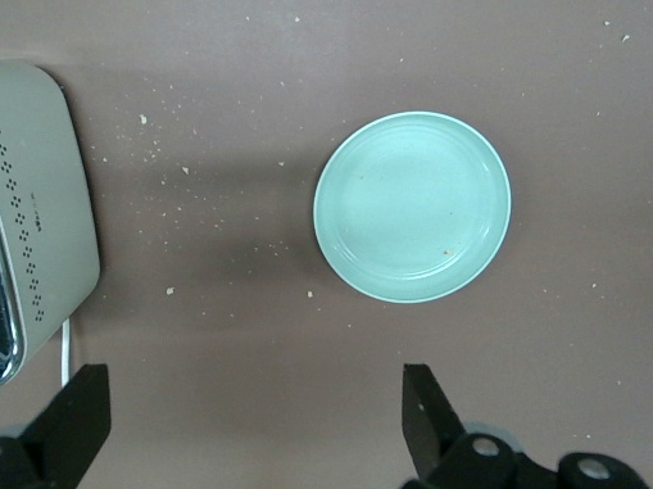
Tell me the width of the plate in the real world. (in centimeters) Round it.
20 cm.
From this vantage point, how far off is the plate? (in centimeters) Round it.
51 cm.
